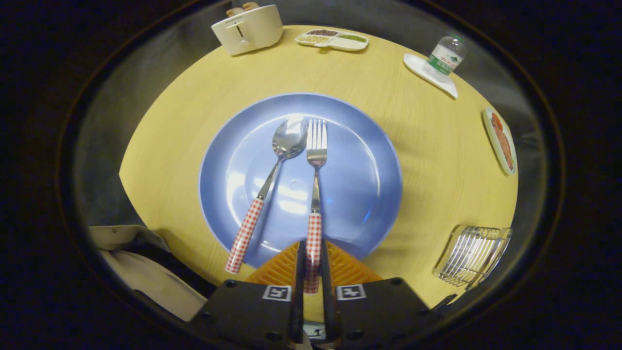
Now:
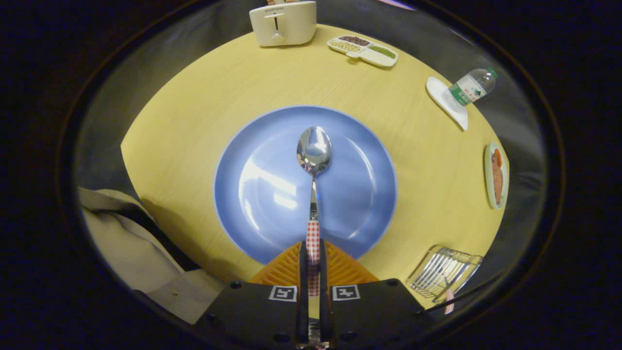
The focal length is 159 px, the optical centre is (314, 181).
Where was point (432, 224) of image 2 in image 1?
[449, 201]
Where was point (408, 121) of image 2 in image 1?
[394, 96]
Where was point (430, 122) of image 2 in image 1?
[417, 95]
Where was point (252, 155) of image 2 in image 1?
[235, 155]
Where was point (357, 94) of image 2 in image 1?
[334, 79]
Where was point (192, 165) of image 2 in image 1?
[182, 177]
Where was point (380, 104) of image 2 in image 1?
[360, 84]
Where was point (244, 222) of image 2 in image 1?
[237, 227]
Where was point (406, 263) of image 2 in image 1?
[429, 250]
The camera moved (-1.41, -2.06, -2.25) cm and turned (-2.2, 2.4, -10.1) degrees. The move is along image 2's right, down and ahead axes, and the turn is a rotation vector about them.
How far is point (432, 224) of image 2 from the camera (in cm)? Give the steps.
Match in image 1: (449, 201)
Lens distortion: too large to triangulate
Depth by eye ≈ 19.4 cm
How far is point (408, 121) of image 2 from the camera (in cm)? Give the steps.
Match in image 1: (394, 96)
Lens distortion: too large to triangulate
Depth by eye ≈ 20.9 cm
